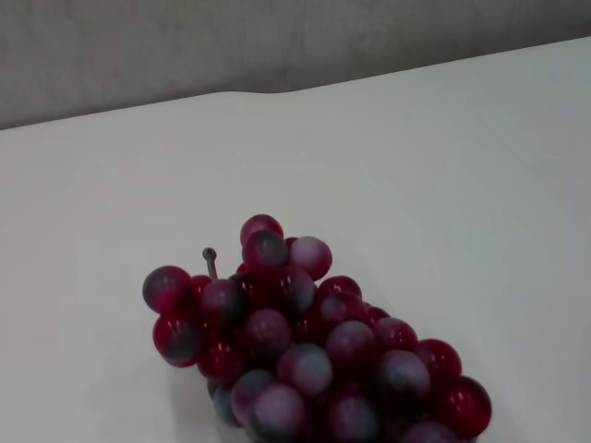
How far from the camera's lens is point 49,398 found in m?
0.242

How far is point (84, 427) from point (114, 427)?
1.2 cm

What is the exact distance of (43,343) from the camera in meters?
0.263

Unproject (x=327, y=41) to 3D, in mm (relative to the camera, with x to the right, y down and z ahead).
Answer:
(29, -141, 436)

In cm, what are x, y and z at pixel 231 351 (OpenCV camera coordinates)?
(-1.9, 4.3, 18.9)

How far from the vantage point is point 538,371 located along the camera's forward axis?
0.245 m

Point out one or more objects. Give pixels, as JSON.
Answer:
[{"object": "grape", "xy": [305, 351]}]

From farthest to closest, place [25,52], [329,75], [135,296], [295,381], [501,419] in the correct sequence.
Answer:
[329,75] → [25,52] → [135,296] → [501,419] → [295,381]

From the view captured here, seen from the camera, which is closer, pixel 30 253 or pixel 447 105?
pixel 30 253

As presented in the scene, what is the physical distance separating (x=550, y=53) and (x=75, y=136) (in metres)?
0.368

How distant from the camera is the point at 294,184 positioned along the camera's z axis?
0.340 metres

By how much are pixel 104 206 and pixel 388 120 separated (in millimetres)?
196

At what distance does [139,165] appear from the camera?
359 mm

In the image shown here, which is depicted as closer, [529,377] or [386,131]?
[529,377]

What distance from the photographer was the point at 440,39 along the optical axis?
18.47 inches

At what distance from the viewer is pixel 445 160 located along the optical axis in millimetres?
353

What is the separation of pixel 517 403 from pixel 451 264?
7.9cm

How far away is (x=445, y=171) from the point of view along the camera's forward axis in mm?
345
